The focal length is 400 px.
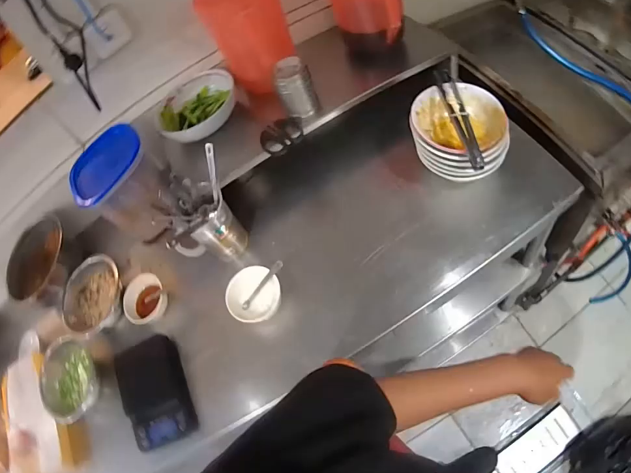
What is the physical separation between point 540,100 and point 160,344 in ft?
3.01

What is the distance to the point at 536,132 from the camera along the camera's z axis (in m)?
0.71

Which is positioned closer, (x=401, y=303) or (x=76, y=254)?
(x=401, y=303)

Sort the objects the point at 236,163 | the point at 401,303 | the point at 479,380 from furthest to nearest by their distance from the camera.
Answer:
the point at 236,163 > the point at 401,303 > the point at 479,380

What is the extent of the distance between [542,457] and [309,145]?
1239mm

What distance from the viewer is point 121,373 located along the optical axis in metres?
0.64

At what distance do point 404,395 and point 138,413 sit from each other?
19.29 inches

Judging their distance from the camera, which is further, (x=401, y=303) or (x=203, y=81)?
(x=203, y=81)

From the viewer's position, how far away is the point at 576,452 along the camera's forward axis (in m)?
0.98

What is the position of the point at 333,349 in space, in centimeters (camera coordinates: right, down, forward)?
(2.7, 17.4, 60.4)

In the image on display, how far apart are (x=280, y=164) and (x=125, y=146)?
12.66 inches

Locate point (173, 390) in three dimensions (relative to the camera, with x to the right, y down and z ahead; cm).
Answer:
(-24.1, 25.3, 60.6)

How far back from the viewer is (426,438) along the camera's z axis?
3.771ft

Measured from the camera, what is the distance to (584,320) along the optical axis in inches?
48.41

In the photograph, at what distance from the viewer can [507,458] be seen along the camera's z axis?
3.670 ft

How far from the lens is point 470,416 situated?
1191 millimetres

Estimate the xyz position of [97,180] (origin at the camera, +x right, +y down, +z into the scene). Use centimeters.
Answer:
(-40.7, -10.7, 66.4)

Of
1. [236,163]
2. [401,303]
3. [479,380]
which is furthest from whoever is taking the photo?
[236,163]

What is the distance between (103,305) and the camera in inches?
29.72

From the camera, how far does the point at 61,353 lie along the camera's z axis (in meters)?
0.69

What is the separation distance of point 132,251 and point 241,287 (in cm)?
32.5

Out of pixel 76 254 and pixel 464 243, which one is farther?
pixel 76 254

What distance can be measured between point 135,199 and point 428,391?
65.7cm
